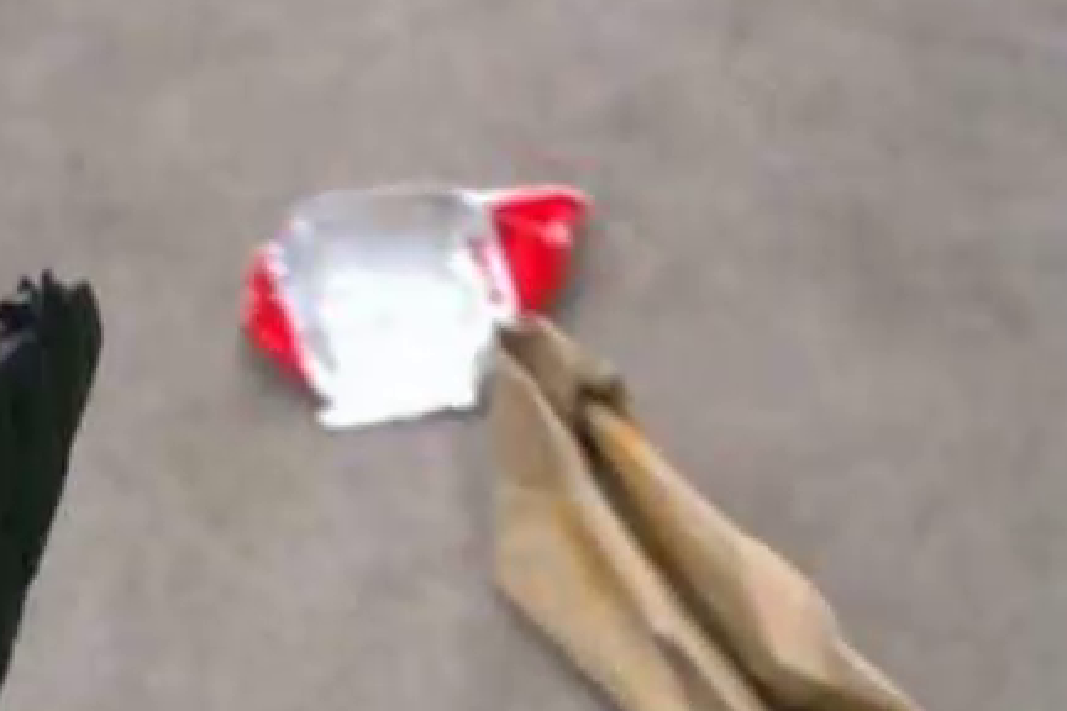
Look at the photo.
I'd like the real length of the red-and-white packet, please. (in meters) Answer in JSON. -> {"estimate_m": 0.140}
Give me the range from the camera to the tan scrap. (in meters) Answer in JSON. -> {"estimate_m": 0.387}
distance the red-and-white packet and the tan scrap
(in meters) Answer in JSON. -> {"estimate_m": 0.188}
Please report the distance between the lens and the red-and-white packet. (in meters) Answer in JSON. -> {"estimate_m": 0.522}
